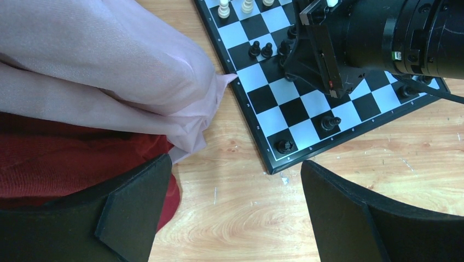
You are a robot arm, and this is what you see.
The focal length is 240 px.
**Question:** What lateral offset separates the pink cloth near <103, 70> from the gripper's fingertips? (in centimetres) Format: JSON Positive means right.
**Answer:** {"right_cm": -4.3}

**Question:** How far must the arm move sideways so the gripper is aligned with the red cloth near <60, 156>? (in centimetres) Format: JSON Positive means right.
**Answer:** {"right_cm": -7.3}

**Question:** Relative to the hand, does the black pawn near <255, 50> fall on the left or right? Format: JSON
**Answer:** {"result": "right"}

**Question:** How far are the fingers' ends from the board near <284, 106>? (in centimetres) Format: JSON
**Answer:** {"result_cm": 18.0}

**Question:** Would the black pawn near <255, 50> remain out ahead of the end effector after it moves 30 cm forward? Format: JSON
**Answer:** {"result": false}

